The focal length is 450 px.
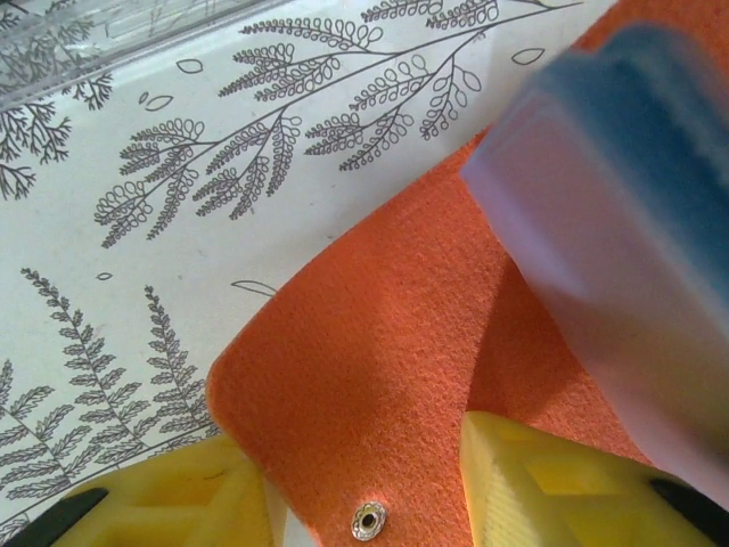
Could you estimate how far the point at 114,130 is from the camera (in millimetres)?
95

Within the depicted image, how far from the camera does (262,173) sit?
9.4 cm

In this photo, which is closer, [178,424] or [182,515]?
[182,515]

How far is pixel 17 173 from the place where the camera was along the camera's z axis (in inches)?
3.80

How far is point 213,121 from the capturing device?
0.09 meters

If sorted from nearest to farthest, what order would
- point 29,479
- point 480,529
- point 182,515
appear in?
point 182,515 → point 480,529 → point 29,479

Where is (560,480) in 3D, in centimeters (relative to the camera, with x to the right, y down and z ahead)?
(3.1, 3.3, 7.1)

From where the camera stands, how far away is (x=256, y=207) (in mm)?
95

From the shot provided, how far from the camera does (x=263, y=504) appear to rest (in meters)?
0.07

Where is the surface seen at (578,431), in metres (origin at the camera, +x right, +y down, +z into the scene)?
(0.043, 0.032, 0.091)

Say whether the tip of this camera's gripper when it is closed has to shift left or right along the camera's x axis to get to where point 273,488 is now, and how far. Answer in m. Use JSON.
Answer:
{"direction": "left", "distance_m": 0.019}

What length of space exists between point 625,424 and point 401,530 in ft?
0.17

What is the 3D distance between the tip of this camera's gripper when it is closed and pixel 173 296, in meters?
0.05

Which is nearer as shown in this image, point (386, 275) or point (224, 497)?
point (224, 497)

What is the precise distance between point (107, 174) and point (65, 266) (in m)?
0.02

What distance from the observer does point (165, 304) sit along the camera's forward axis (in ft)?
0.32

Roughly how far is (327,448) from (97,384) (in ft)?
0.18

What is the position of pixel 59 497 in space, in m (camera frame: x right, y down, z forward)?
(-0.071, 0.051, 0.101)

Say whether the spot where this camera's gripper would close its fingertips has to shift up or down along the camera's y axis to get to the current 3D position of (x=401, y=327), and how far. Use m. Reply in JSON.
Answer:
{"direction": "up", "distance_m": 0.024}

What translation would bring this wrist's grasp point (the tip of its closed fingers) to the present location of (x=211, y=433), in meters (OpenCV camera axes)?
(-0.037, 0.001, 0.005)

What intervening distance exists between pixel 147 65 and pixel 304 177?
0.136 feet

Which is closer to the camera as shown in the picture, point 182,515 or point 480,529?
point 182,515

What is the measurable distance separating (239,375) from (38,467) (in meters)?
0.06

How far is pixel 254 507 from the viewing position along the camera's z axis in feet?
0.22

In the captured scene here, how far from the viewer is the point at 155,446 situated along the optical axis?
9.9cm

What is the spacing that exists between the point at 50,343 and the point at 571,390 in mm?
113

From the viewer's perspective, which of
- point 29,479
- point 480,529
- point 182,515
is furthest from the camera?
point 29,479
